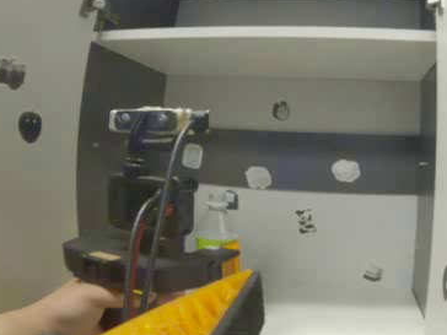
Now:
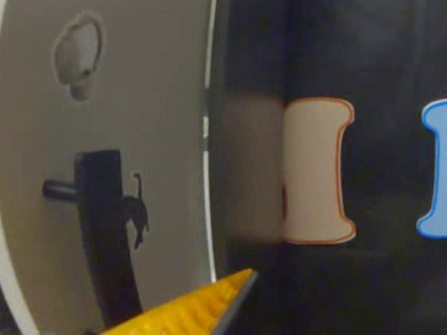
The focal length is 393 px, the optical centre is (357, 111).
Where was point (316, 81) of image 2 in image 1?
out of view
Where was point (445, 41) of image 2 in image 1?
out of view
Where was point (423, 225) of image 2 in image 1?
out of view
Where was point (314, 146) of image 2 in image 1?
out of view
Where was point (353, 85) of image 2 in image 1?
out of view
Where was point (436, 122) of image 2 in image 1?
out of view
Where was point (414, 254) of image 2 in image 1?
out of view
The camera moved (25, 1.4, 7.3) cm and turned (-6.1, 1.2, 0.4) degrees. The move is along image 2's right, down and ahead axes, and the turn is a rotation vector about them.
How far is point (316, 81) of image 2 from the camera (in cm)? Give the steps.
Match in image 1: out of view, so can't triangulate
Estimated depth ~ 70.3 cm
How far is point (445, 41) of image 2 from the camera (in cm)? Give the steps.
Match in image 1: out of view, so can't triangulate
Estimated depth ~ 72.1 cm
